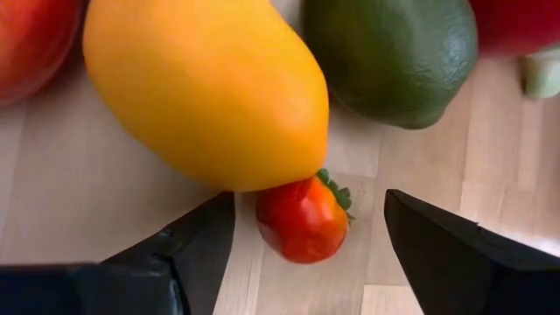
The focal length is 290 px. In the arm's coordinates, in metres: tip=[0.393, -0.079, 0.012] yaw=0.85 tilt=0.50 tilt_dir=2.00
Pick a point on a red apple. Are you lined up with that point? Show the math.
Red apple: at (39, 22)
Spot straight below the gripper: (307, 206)
Error right in the picture ≈ -0.079 m
Error up in the picture ≈ 0.049 m
Picture right, in the arm's axes = (cos(yaw), sin(yaw)) = (cos(0.85), sin(0.85)) = (0.660, 0.751)
Picture up, in the arm's axes = (-sin(yaw), cos(yaw)) = (-0.751, 0.660)
Move = error right * picture right + error up * picture up = -0.079 * (0.660, 0.751) + 0.049 * (-0.751, 0.660) = (-0.089, -0.027) m
Target = tip + move = (0.393, -0.079) + (-0.089, -0.027) = (0.304, -0.106) m
Length of the move = sqrt((-0.089)^2 + (-0.027)^2) = 0.093 m
Lined up (within 0.02 m)? 0.093 >= 0.02, so no
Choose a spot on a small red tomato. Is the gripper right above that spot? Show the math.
Small red tomato: at (302, 206)
Spot straight below the gripper: (307, 206)
Error right in the picture ≈ -0.006 m
Error up in the picture ≈ 0.001 m
Picture right, in the arm's axes = (cos(yaw), sin(yaw)) = (cos(0.85), sin(0.85)) = (0.660, 0.751)
Picture up, in the arm's axes = (-sin(yaw), cos(yaw)) = (-0.751, 0.660)
Move = error right * picture right + error up * picture up = -0.006 * (0.660, 0.751) + 0.001 * (-0.751, 0.660) = (-0.005, -0.004) m
Target = tip + move = (0.393, -0.079) + (-0.005, -0.004) = (0.388, -0.083) m
Length of the move = sqrt((-0.005)^2 + (-0.004)^2) = 0.006 m
Lined up (within 0.02 m)? 0.006 < 0.02, so yes
